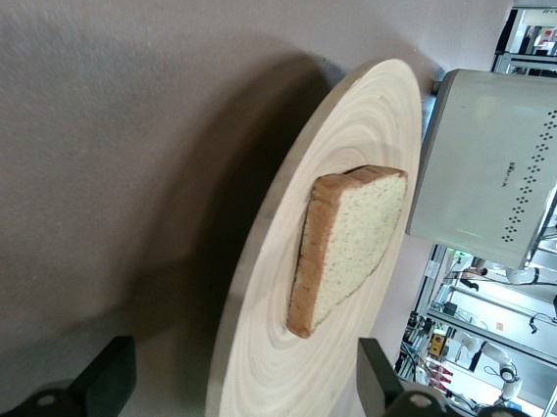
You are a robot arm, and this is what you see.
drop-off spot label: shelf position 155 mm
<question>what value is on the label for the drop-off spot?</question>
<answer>the label says 155 mm.</answer>
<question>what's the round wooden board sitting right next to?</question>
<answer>a pale toaster-like appliance</answer>
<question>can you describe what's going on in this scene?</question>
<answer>the view is turned sideways, with a slice of bread on a round wooden board and a pale appliance beside it on a plain brownish surface. dark gripper fingers poke in at the bottom edge. there's a bright, cluttered lab-like space with white robot arms in the background.</answer>
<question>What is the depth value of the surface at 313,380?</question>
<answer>0.33 metres</answer>
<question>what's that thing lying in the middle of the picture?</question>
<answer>it's a slice of bread with a brown crust.</answer>
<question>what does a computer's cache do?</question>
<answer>it keeps recently or often used data close at hand so it can be fetched faster.</answer>
